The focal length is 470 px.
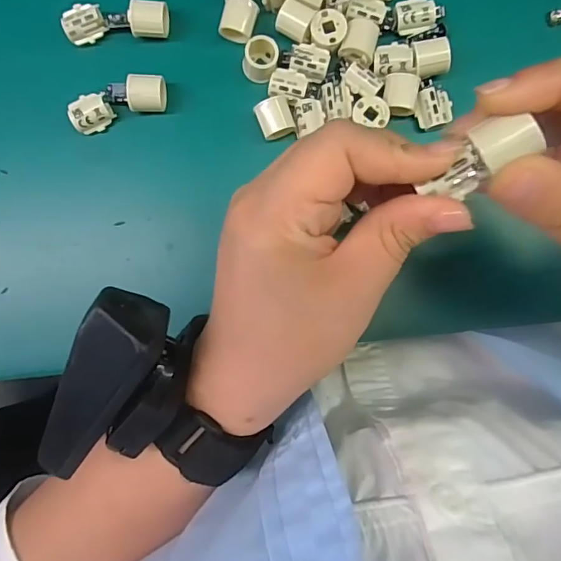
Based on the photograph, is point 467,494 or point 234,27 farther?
point 234,27

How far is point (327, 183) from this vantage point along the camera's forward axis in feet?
0.483

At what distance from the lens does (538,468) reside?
168mm

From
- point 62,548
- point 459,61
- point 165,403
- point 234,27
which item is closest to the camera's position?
point 165,403

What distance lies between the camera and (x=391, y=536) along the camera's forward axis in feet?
0.498

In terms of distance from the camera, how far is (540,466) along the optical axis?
169 mm

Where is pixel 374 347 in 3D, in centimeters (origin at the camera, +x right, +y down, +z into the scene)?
(5.9, 4.1, 29.7)

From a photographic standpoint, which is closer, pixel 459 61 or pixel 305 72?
pixel 305 72

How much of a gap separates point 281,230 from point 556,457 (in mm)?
127

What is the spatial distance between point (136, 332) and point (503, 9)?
30.1 cm

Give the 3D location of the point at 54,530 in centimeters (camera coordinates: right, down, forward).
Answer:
(-10.2, 11.3, 22.0)

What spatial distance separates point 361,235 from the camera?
166mm

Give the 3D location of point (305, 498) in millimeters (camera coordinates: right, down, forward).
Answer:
(8, 72, 160)

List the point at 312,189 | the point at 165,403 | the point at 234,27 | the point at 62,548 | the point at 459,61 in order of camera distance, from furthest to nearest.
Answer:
the point at 459,61 > the point at 234,27 > the point at 62,548 > the point at 165,403 > the point at 312,189

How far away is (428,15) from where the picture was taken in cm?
26.0

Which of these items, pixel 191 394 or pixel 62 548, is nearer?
pixel 191 394

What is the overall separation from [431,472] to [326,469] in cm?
3.6

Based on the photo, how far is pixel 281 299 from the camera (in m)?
0.157

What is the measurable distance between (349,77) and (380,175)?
0.447 ft

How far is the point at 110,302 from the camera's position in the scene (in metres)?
0.168

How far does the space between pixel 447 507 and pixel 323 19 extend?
24.1 centimetres

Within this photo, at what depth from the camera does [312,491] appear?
16.2 cm
